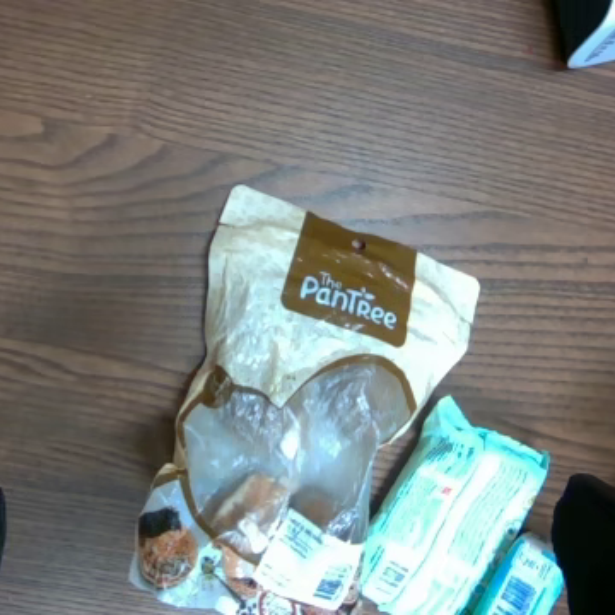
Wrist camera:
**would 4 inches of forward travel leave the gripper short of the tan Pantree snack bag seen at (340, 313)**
yes

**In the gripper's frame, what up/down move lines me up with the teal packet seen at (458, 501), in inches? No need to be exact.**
In the tool frame, the vertical correction needed to align with the teal packet seen at (458, 501) is 6 inches down.

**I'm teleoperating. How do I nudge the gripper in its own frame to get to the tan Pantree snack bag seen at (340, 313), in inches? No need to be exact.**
In the gripper's frame, the offset from the fingertips to the tan Pantree snack bag seen at (340, 313) is 2 inches to the right, 2 inches down and 7 inches forward.

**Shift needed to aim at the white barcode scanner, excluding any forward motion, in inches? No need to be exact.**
Slide 7 inches to the right and 3 inches up.

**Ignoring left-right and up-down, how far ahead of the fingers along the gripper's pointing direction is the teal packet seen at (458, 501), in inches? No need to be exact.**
6 inches forward.

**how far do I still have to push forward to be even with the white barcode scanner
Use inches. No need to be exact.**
About 10 inches along the axis.

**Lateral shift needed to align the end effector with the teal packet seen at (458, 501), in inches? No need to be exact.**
4 inches to the right or so.

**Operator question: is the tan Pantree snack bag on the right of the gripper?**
yes

